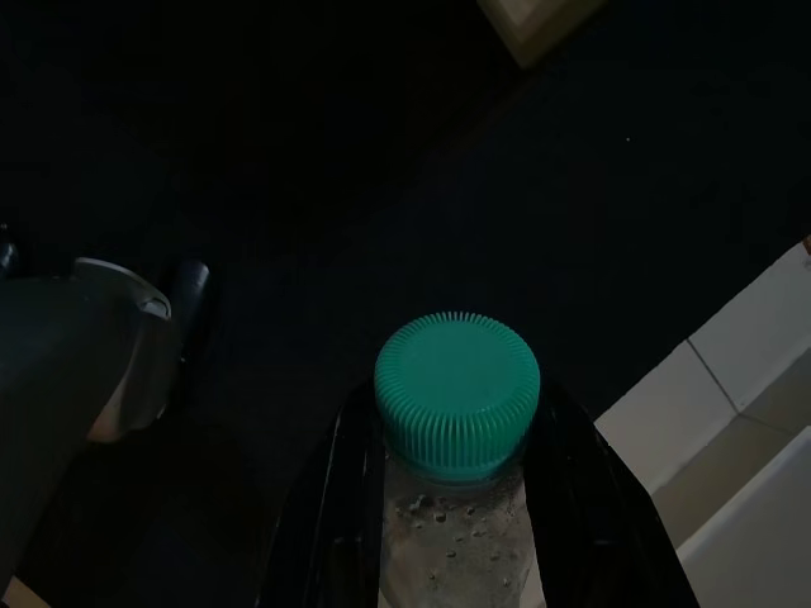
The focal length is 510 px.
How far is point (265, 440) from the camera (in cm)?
57.2
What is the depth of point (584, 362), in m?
0.620
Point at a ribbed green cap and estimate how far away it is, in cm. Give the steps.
Pixel: (458, 376)
Edges: (458, 313), (458, 481)
Size in the image = 481 - 313 = 168 px
Real size ≈ 3.0 cm
Distance from the camera = focal length * real size / size in the image = 510 * 3.0 / 168 = 9.1 cm
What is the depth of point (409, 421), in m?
0.078
